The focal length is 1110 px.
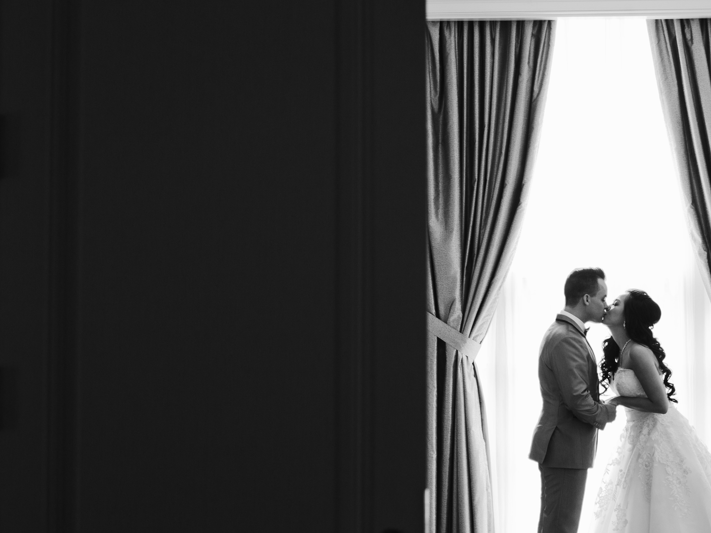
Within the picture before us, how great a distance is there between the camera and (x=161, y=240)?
6.37 ft

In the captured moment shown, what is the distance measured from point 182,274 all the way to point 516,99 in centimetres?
445

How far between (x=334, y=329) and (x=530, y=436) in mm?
4430

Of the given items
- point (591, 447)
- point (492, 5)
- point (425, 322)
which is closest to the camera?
point (425, 322)

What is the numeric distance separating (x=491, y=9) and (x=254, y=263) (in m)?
4.42

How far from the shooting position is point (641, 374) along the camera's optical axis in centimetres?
511

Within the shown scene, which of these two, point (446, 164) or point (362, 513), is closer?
point (362, 513)

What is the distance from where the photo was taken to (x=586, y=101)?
6236 mm

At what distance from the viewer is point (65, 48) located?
1.96 metres

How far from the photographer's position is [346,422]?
1.93 metres

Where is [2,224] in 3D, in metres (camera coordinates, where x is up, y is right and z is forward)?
(0.08, -0.63, 1.94)

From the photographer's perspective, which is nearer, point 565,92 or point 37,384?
point 37,384

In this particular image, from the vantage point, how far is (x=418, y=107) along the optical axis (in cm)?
193

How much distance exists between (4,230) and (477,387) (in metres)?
4.35

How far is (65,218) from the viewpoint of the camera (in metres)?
1.95

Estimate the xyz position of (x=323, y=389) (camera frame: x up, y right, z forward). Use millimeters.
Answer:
(-212, -57, 1924)

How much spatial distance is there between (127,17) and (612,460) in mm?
3794

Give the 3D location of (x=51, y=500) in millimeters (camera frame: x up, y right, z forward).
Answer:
(-411, -532, 1920)

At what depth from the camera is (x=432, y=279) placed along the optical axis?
6096 mm

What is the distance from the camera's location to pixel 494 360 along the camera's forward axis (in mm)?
6163

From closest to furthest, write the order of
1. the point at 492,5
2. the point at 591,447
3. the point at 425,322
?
the point at 425,322
the point at 591,447
the point at 492,5

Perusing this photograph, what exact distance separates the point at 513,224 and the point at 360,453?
14.0 ft
